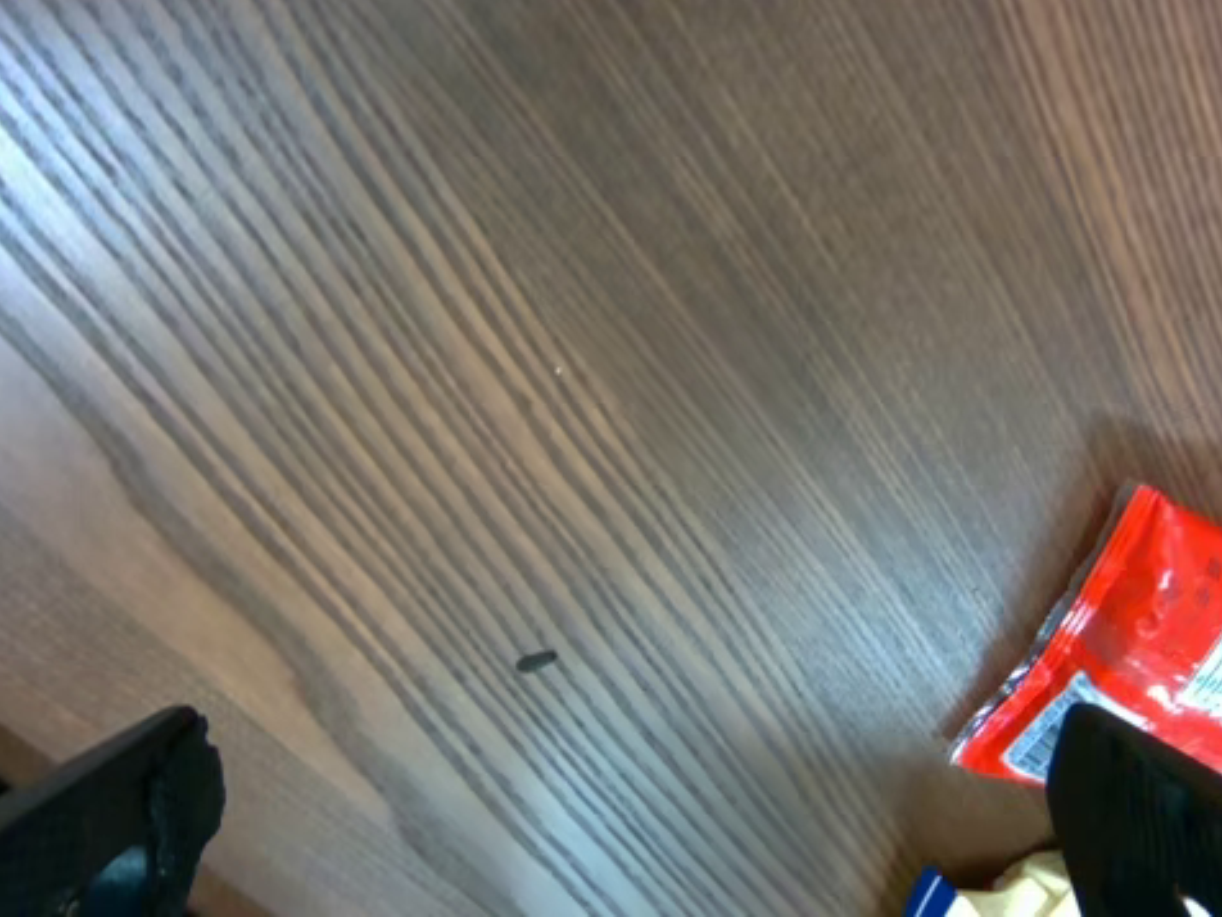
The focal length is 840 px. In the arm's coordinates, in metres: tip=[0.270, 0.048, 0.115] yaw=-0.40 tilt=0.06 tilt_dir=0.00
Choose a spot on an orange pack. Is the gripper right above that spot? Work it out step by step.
Orange pack: at (1202, 635)
Going straight down, the gripper lands at: (607, 376)
Error right in the picture ≈ 0.170 m
Error up in the picture ≈ -0.074 m
Picture right, in the arm's axes = (cos(yaw), sin(yaw)) = (cos(-0.40), sin(-0.40)) = (0.921, -0.389)
Picture up, in the arm's axes = (-sin(yaw), cos(yaw)) = (0.389, 0.921)
Move = error right * picture right + error up * picture up = 0.170 * (0.921, -0.389) + (-0.074) * (0.389, 0.921) = (0.128, -0.134) m
New position = tip + move = (0.270, 0.048) + (0.128, -0.134) = (0.398, -0.086) m
Length of the move = sqrt(0.128^2 + (-0.134)^2) = 0.185 m
Lined up (within 0.02 m)? 0.185 >= 0.02, so no
